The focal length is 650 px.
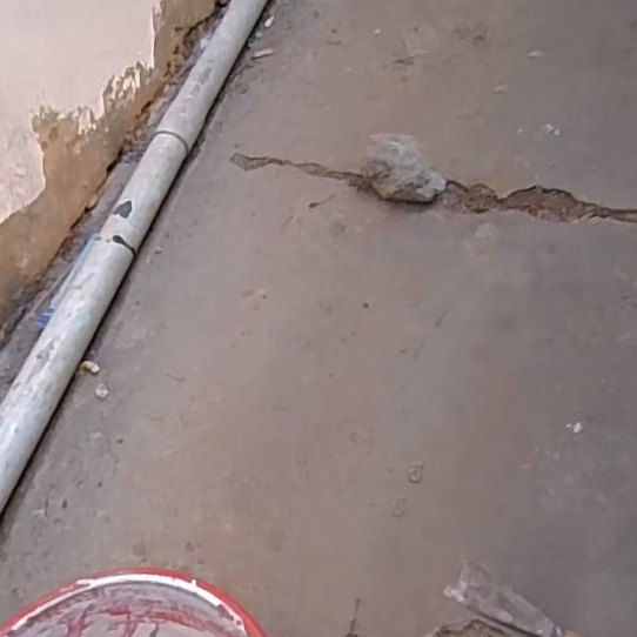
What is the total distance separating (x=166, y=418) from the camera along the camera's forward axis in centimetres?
68.6

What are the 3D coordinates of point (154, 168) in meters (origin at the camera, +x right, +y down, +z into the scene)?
(-0.211, -0.193, 0.840)

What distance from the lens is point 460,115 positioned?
0.975 m

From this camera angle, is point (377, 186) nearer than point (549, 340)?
No

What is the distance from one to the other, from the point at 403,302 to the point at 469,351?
0.096 metres

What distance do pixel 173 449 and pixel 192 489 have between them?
48 millimetres

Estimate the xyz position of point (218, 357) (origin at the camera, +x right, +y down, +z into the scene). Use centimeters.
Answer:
(-11.3, 4.4, 73.3)

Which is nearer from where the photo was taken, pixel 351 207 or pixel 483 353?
pixel 483 353

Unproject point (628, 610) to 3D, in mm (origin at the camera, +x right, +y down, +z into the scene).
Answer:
(261, 246, 550)

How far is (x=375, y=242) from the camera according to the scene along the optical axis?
2.639ft

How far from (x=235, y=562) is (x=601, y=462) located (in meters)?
0.355

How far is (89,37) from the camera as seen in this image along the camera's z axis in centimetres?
80.0

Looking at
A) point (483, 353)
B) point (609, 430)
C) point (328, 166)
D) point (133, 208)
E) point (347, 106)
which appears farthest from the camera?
point (347, 106)

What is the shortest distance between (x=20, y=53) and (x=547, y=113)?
70.4 cm

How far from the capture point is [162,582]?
19.66 inches

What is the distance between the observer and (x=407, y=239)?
0.803 meters

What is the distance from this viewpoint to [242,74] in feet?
3.395

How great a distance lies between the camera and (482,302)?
2.449 feet

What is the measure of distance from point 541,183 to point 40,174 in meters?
0.620

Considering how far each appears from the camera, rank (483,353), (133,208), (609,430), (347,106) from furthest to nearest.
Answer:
(347,106), (133,208), (483,353), (609,430)

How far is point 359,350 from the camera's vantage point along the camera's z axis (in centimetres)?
73.7

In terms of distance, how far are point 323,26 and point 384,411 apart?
754 millimetres

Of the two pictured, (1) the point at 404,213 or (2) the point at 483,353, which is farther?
(1) the point at 404,213
